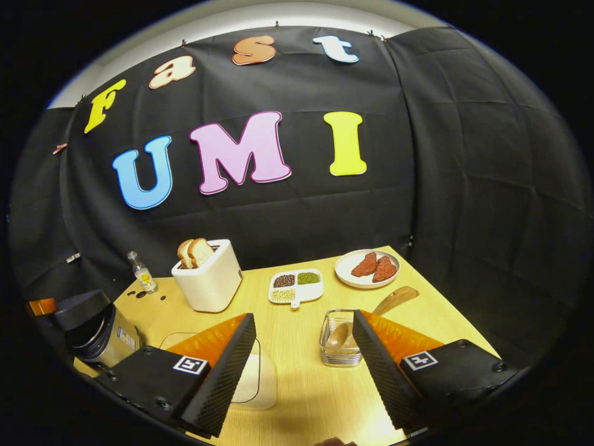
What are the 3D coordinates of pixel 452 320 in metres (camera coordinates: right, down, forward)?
(0.354, 0.248, 0.290)

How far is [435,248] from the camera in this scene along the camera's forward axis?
0.81 meters

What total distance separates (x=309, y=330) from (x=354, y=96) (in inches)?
39.24

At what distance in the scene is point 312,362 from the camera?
28.9 cm

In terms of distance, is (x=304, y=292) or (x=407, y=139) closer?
(x=304, y=292)

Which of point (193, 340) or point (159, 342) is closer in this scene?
point (193, 340)

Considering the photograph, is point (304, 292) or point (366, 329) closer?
point (366, 329)

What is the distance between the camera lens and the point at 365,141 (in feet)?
2.49

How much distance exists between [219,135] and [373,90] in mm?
747

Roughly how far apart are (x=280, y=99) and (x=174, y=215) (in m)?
0.70

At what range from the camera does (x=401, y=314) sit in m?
0.37

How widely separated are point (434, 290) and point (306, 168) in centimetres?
65.6

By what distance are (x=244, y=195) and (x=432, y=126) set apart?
0.95 m

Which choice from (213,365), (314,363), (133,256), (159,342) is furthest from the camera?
(133,256)

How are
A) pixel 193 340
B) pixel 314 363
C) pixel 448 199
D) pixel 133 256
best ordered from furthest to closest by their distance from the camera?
1. pixel 448 199
2. pixel 133 256
3. pixel 314 363
4. pixel 193 340

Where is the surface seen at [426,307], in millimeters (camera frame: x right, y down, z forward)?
(315, 232, 366)

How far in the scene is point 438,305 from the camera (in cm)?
35.7

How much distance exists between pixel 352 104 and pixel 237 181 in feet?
2.04

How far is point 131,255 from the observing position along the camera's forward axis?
575 mm

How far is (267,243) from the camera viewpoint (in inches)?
31.77

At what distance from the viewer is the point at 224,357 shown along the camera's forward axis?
6.9 centimetres

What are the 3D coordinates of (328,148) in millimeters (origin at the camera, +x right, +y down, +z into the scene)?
(128, -343, 744)

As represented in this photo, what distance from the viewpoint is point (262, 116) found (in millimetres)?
660
